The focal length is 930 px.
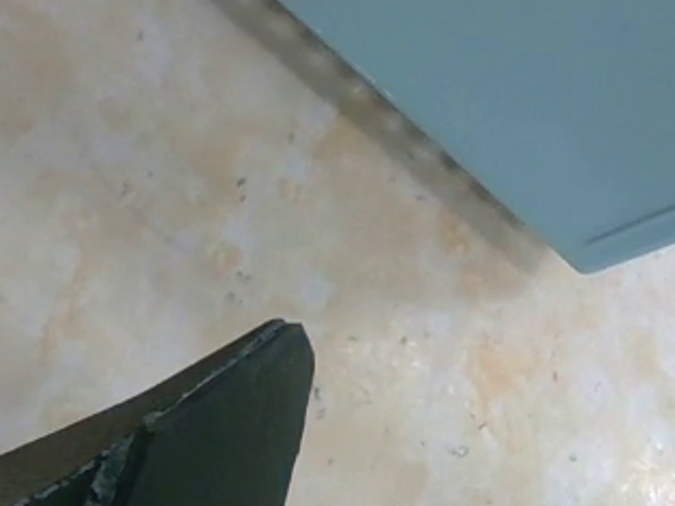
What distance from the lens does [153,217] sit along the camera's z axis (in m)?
0.28

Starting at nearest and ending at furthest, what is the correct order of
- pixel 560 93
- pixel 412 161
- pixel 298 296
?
pixel 560 93, pixel 298 296, pixel 412 161

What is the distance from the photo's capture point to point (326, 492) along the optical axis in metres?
0.28

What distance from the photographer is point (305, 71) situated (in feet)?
1.00

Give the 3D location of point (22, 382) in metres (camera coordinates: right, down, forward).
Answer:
(-0.074, 0.031, 0.253)

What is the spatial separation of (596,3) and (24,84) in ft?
0.50

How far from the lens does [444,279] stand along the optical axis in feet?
1.02

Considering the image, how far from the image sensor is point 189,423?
0.11m

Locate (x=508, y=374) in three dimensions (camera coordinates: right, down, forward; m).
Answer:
(0.058, 0.041, 0.313)

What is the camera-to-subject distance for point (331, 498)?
278 millimetres

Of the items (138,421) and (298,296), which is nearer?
(138,421)

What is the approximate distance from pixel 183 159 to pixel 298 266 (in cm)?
4.5

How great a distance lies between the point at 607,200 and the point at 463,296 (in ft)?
0.20

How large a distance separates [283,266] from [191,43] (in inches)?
2.80

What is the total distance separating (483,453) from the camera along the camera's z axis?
0.991 feet

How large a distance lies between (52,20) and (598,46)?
0.15 m

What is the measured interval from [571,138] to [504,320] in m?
0.07

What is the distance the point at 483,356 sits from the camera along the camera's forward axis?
1.017ft

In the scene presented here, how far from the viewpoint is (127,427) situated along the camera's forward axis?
10.6cm

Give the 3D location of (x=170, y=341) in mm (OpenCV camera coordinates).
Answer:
(-43, 24, 269)

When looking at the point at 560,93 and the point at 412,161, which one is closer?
the point at 560,93

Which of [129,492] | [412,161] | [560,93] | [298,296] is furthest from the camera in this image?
[412,161]

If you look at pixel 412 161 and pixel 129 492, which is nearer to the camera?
pixel 129 492
